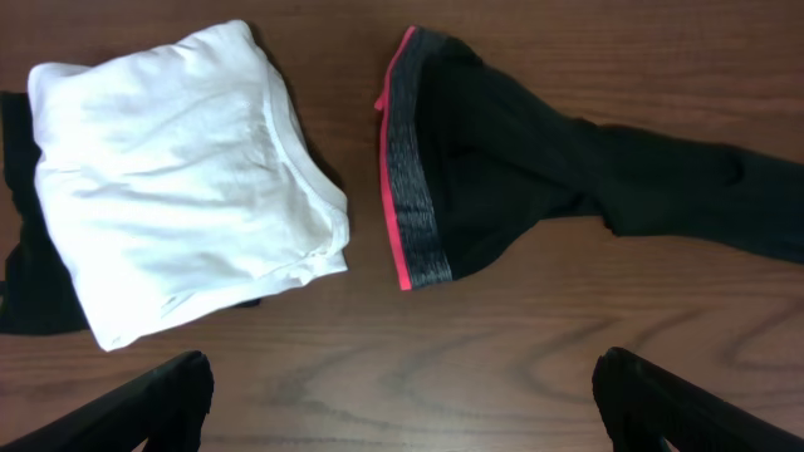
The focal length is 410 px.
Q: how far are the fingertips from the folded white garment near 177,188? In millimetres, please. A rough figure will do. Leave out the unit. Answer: 272
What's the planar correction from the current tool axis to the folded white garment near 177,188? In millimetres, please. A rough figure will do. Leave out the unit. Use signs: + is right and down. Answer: -168, +36
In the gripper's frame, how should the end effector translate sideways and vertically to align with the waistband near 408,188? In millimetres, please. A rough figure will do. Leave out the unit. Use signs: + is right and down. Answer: +4, +58
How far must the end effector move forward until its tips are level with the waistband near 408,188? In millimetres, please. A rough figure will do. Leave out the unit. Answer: 270
